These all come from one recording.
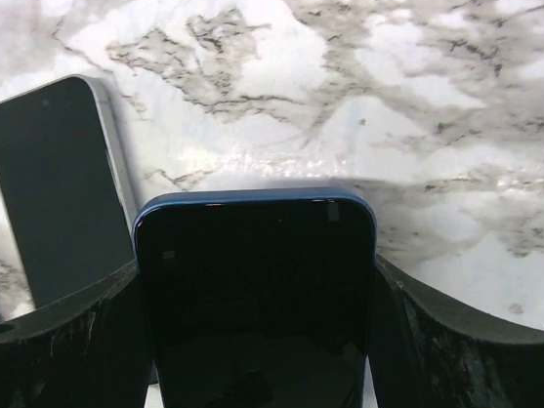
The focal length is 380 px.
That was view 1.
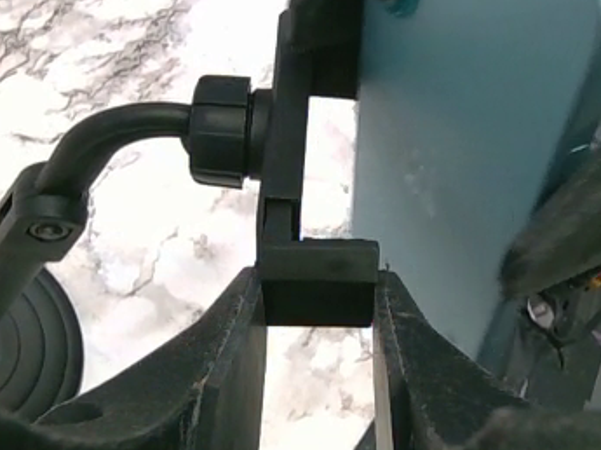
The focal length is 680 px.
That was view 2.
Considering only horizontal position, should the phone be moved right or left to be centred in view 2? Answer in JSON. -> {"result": "left"}
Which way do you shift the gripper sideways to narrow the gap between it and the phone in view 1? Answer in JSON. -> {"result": "left"}
